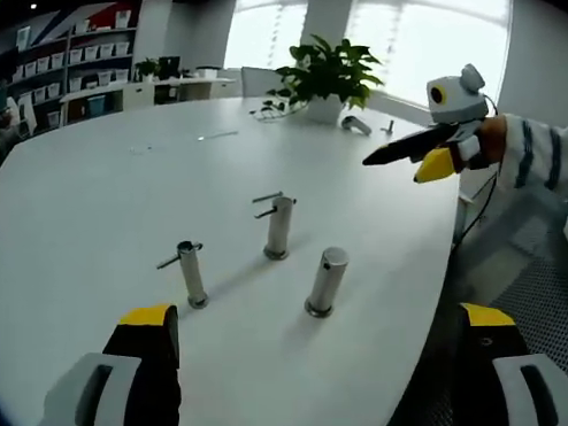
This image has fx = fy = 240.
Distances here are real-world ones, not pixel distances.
How far would I have to move to get from the point at (x=321, y=150) to the point at (x=339, y=190) in a straight line? Write numbers in words. Answer: twenty-one centimetres
How far would I have to move to get from the point at (x=184, y=75) to the point at (x=328, y=294) in a straight line? Write numbers in words. Answer: four hundred one centimetres
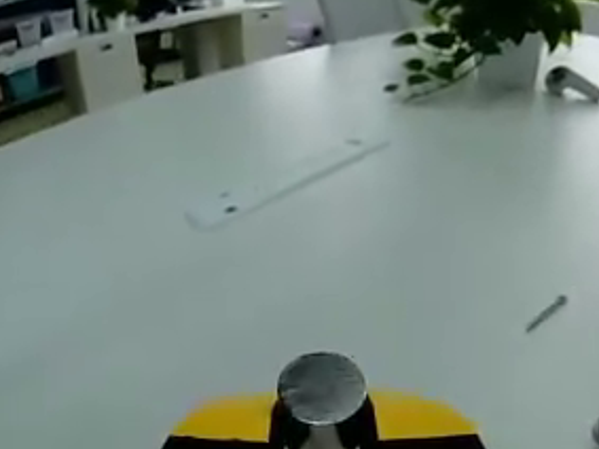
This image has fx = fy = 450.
How far would I have to move to get from the point at (x=401, y=15) to the point at (x=557, y=433) in a straight line? Write numbers in words. Answer: one hundred fifty-six centimetres
How far would I have to move to get from the point at (x=161, y=234) to the point at (x=303, y=231) in a straight line? Write numbers in words. Answer: fifteen centimetres
